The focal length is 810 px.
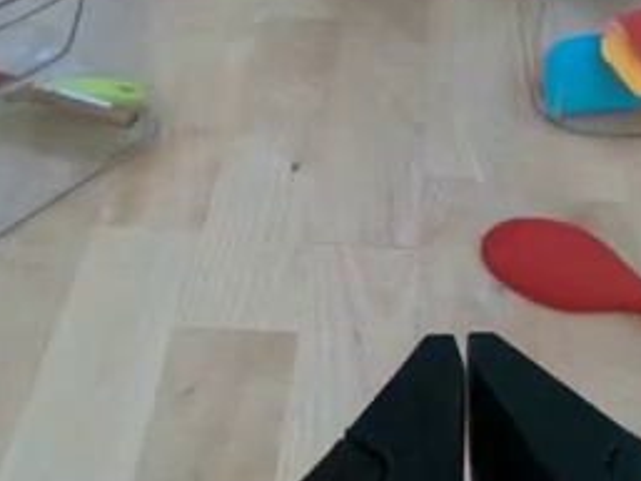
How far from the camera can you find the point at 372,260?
33.5 cm

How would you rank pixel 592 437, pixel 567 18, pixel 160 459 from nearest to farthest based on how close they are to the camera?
pixel 592 437, pixel 160 459, pixel 567 18

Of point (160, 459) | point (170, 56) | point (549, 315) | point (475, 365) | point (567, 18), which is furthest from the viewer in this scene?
point (170, 56)

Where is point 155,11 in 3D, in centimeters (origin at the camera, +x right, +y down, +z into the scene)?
(-9.3, -13.1, 46.5)

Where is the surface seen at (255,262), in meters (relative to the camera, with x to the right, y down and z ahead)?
(-0.026, 0.009, 0.338)

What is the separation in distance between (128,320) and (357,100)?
0.16 m

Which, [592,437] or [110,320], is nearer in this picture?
[592,437]

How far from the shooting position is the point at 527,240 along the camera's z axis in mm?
334

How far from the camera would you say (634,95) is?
0.37 metres

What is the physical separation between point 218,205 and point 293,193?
0.03 metres

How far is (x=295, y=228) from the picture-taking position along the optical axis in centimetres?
34.9

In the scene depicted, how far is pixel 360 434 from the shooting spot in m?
0.08

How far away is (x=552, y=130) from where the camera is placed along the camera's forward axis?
0.38 m

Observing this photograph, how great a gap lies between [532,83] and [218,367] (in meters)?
0.21

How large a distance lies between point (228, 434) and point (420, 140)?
17.0 centimetres

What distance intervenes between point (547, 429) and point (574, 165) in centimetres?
31.2

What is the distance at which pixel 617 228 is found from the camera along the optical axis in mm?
340

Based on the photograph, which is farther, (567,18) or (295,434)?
(567,18)

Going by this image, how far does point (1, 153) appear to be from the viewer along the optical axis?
38.7cm

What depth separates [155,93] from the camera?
0.41 m

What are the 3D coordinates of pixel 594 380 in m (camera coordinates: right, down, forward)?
(0.101, 0.051, 0.292)

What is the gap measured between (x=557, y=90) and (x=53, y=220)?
238 millimetres
